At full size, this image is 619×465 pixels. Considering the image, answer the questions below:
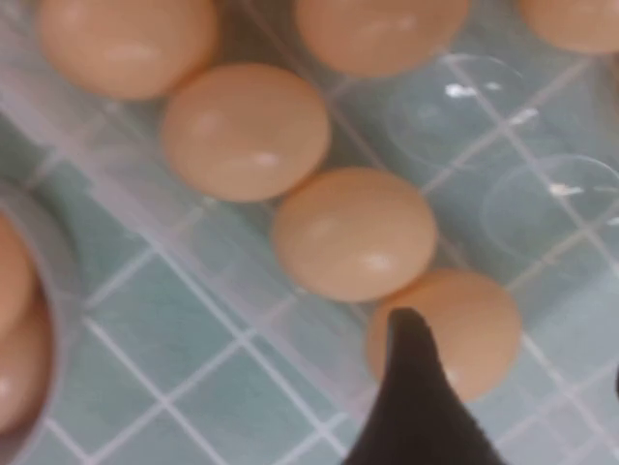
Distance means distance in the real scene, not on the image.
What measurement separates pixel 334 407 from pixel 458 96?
0.12m

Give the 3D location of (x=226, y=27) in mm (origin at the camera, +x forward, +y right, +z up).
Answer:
(201, -26, 72)

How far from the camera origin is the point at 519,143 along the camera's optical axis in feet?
0.67

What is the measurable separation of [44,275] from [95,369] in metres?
0.06

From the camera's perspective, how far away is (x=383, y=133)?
20.5 cm

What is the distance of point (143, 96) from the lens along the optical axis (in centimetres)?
18.4

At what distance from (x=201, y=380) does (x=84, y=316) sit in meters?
0.05

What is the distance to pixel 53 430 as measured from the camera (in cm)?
23.0

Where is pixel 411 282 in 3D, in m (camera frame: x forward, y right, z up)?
(0.188, 0.035, -0.014)

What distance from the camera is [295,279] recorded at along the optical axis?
7.24 inches

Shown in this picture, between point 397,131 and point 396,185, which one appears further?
point 397,131

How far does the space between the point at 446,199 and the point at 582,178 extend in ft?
0.15

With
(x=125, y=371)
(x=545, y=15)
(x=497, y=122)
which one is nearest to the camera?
(x=545, y=15)

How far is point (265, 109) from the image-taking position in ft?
0.55

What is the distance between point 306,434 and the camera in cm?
22.6

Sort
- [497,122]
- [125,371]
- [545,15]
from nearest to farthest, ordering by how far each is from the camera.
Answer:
[545,15]
[497,122]
[125,371]

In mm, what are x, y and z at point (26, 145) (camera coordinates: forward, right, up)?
(211, -98, 33)

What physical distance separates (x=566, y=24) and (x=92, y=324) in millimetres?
186

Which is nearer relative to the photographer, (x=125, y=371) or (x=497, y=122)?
(x=497, y=122)

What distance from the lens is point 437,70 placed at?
7.88 inches

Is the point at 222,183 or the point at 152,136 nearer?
the point at 222,183

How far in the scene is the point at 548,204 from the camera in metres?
0.21

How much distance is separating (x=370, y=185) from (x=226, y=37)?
76 millimetres
